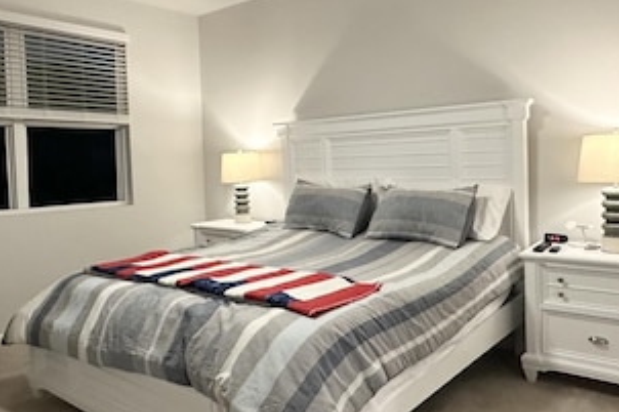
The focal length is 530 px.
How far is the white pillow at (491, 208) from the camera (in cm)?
302.9
